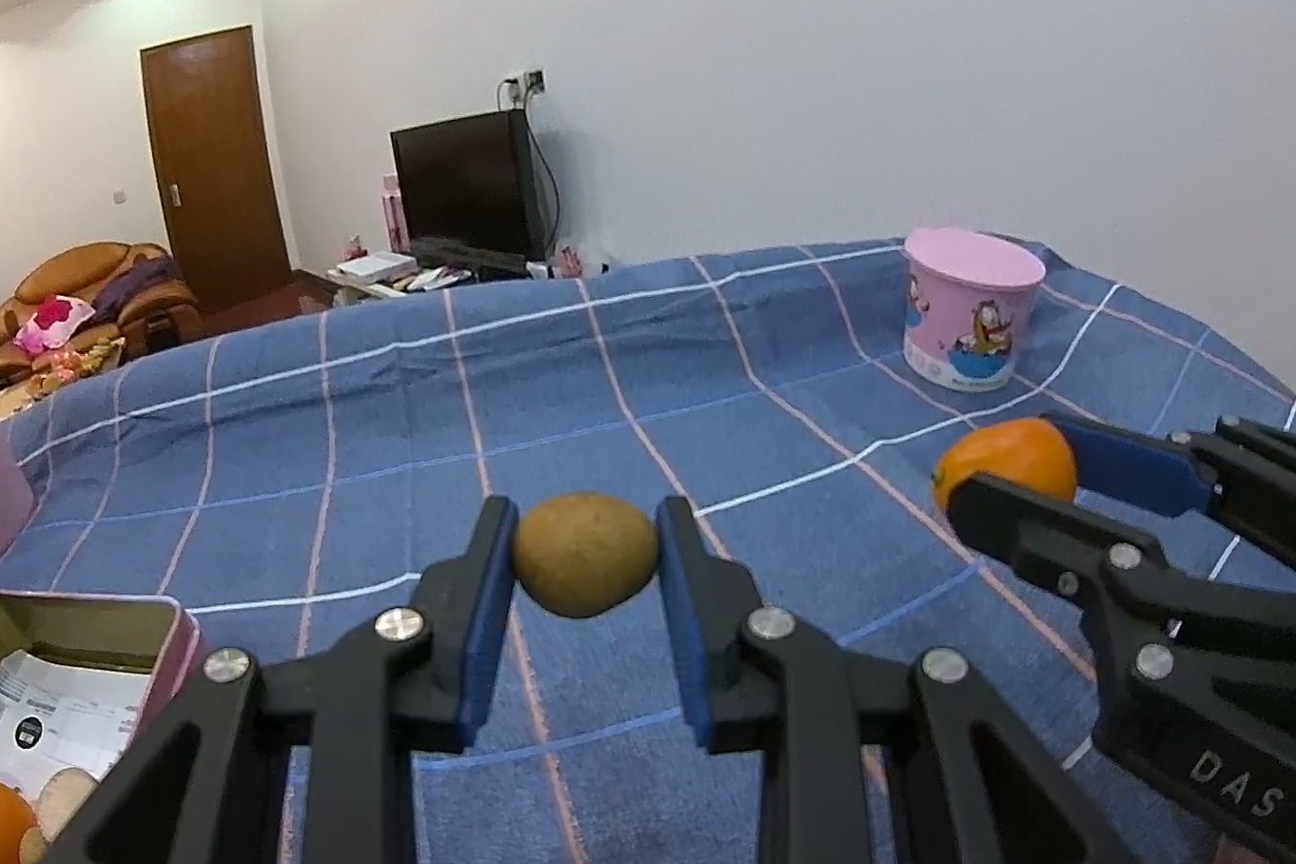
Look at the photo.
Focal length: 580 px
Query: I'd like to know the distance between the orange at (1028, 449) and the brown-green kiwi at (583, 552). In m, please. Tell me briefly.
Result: Just about 0.107m.
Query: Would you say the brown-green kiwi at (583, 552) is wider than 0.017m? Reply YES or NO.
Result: YES
